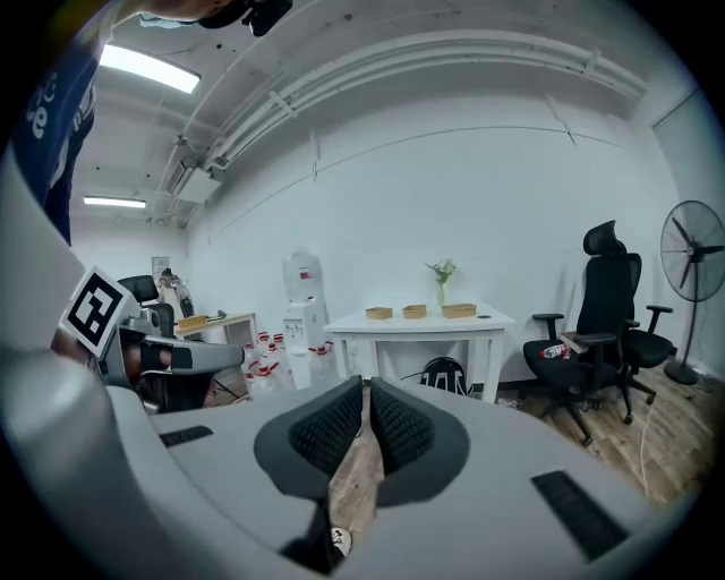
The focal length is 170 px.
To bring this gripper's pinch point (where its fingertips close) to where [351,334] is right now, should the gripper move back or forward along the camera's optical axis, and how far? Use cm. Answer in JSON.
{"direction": "forward", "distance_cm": 76.5}

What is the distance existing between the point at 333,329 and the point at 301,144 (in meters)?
2.209

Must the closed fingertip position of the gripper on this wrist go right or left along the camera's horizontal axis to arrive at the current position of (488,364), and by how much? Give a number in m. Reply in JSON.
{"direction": "right", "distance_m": 0.567}

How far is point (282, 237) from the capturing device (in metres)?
1.802

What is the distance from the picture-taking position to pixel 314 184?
62.46 inches

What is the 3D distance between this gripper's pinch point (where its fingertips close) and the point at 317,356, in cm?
135.2

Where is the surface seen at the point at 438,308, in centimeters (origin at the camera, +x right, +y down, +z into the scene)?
(48.4, 9.9, 106.7)

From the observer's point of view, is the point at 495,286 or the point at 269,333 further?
the point at 269,333

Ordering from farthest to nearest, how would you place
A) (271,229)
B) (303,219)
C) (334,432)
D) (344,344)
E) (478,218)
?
(271,229) > (303,219) > (478,218) > (344,344) > (334,432)

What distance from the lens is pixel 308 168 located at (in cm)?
159.9

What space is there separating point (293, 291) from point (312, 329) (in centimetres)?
37.4

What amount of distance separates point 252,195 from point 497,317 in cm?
300.7

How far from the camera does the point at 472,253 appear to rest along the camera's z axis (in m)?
1.126

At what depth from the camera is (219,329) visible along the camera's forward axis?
2526mm

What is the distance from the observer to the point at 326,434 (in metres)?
0.071

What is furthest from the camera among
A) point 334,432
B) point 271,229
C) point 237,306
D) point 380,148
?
point 237,306

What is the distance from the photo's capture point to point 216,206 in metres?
2.461

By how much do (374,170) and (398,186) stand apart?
28.9 cm

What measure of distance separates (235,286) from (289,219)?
4.807 ft

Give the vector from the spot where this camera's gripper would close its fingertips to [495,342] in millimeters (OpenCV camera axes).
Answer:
(570, 159, 512)

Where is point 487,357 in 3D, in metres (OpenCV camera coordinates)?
(0.564, 0.293, 0.662)

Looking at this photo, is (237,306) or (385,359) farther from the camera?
(237,306)

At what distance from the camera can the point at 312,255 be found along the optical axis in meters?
1.658

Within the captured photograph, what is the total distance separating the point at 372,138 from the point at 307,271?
142.8 centimetres

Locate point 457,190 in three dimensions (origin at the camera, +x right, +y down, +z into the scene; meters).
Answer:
(0.712, -0.796, 1.114)

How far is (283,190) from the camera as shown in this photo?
1.755 m

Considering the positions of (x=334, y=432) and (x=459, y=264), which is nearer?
(x=334, y=432)
